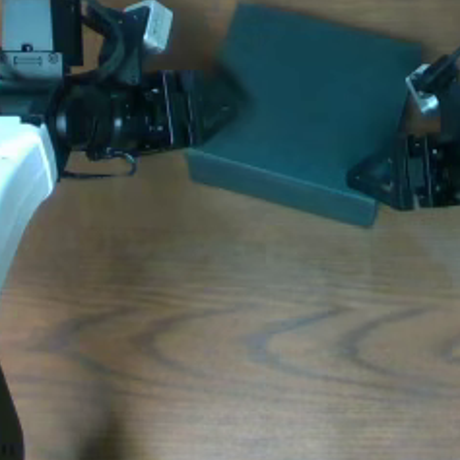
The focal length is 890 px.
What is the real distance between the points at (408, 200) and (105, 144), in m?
0.260
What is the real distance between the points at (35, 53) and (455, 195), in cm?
36.2
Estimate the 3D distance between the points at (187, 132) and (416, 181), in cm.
20.1
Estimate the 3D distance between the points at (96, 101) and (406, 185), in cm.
26.7
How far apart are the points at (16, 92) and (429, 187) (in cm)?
33.8
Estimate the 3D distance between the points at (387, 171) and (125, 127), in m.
0.268
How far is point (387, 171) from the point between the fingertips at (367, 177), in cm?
2.9
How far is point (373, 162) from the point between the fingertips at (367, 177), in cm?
5.3
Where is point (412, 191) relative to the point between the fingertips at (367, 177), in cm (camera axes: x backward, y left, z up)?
7.2, -3.6, -1.4
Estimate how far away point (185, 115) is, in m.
0.748
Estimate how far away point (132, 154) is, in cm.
76.4
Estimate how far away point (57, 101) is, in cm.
61.2
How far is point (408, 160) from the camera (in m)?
0.762
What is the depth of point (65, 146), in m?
0.631
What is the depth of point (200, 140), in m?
0.756
